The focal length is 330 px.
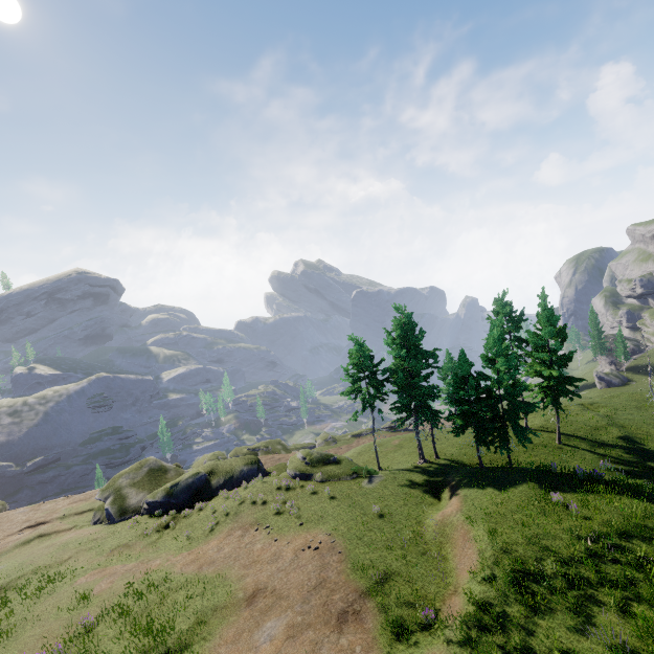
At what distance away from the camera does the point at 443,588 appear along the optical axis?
607 inches

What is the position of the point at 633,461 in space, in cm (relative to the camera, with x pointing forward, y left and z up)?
(2511, -2317, -1030)

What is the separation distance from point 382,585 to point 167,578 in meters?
14.2

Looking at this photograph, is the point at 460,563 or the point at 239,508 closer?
the point at 460,563

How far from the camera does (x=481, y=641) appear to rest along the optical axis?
1187cm

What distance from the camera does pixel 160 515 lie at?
32.3 meters

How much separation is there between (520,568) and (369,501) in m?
11.1

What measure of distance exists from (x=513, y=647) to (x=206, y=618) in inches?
556

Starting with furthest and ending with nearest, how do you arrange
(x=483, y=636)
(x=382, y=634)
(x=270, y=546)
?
(x=270, y=546), (x=382, y=634), (x=483, y=636)

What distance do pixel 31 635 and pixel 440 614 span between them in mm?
23198

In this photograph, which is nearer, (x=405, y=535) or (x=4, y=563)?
(x=405, y=535)

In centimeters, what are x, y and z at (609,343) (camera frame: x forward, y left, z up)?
(7547, -6416, -412)

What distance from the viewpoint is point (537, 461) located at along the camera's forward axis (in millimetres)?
26618

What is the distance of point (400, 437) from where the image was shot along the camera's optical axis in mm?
39094

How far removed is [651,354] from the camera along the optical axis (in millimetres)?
70003

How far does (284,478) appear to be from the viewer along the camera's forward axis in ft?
93.9

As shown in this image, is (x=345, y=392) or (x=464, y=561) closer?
(x=464, y=561)

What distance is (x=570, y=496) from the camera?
59.6 ft

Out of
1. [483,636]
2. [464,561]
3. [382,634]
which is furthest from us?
[464,561]

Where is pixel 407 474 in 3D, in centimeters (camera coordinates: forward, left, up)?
(2680, -647, -1194)

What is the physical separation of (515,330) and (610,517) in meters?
18.8

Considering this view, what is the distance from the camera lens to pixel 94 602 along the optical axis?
832 inches

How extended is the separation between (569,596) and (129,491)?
40270mm
